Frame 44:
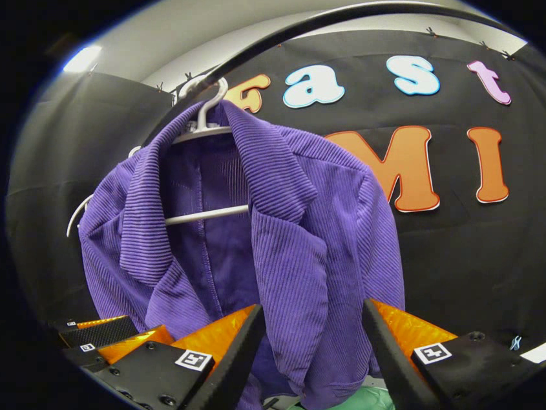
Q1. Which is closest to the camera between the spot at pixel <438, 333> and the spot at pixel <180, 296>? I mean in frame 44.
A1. The spot at pixel <438, 333> is the nearer one.

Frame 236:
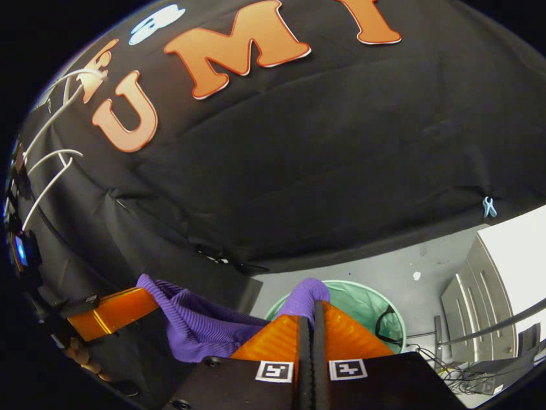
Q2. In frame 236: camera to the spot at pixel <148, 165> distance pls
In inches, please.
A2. Somewhere near 27.9 inches.

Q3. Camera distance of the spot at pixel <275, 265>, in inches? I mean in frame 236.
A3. I'd say 48.1 inches.

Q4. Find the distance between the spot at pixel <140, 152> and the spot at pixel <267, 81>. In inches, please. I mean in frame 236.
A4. 21.1 inches

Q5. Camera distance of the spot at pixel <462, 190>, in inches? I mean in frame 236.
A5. 28.1 inches, roughly.

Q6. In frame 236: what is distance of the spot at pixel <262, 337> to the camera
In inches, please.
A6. Estimated at 3.5 inches.

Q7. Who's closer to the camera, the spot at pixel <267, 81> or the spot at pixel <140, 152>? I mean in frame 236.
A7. The spot at pixel <267, 81>, it seems.

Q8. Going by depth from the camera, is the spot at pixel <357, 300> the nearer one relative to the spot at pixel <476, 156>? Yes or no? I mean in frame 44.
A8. Yes.

